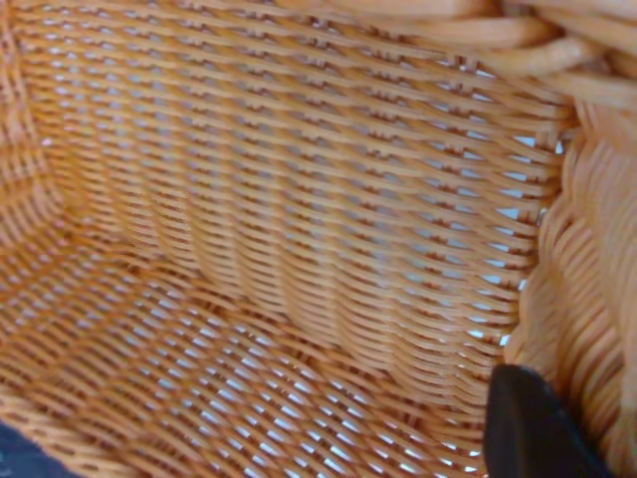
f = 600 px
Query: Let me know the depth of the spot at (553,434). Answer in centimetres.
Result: 9.7 cm
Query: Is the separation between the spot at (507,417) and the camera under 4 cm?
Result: no
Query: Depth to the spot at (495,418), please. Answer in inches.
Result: 4.5 in
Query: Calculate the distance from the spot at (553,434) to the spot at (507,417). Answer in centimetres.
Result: 1.0 cm
